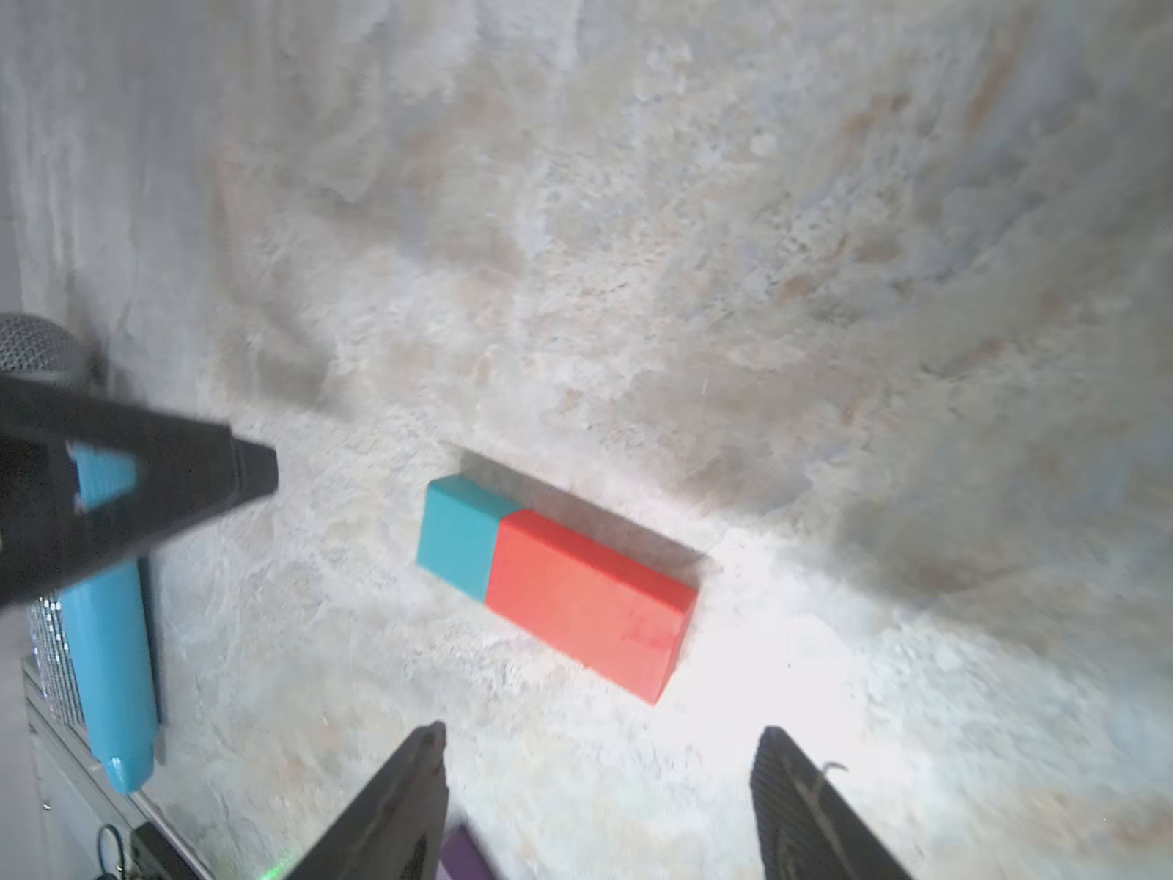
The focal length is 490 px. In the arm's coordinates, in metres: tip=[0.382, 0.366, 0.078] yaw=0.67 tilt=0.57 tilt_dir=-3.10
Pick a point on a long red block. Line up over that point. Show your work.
Long red block: pixel (583, 597)
Going straight down, the gripper lands at: (672, 644)
Error right in the picture ≈ -0.026 m
Error up in the picture ≈ 0.007 m
Picture right, in the arm's axes = (cos(yaw), sin(yaw)) = (cos(0.67), sin(0.67)) = (0.784, 0.621)
Picture up, in the arm's axes = (-sin(yaw), cos(yaw)) = (-0.621, 0.784)
Move = error right * picture right + error up * picture up = -0.026 * (0.784, 0.621) + 0.007 * (-0.621, 0.784) = (-0.025, -0.011) m
New position = tip + move = (0.382, 0.366) + (-0.025, -0.011) = (0.357, 0.355) m
Length of the move = sqrt((-0.025)^2 + (-0.011)^2) = 0.027 m
Lined up before the move (within 0.02 m)? 0.027 >= 0.02, so no
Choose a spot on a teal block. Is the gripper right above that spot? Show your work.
Teal block: pixel (466, 511)
Going straight down, the gripper lands at: (672, 644)
Error right in the picture ≈ -0.069 m
Error up in the picture ≈ 0.025 m
Picture right, in the arm's axes = (cos(yaw), sin(yaw)) = (cos(0.67), sin(0.67)) = (0.784, 0.621)
Picture up, in the arm's axes = (-sin(yaw), cos(yaw)) = (-0.621, 0.784)
Move = error right * picture right + error up * picture up = -0.069 * (0.784, 0.621) + 0.025 * (-0.621, 0.784) = (-0.070, -0.023) m
New position = tip + move = (0.382, 0.366) + (-0.070, -0.023) = (0.312, 0.343) m
Length of the move = sqrt((-0.070)^2 + (-0.023)^2) = 0.074 m
Lined up (within 0.02 m)? 0.074 >= 0.02, so no
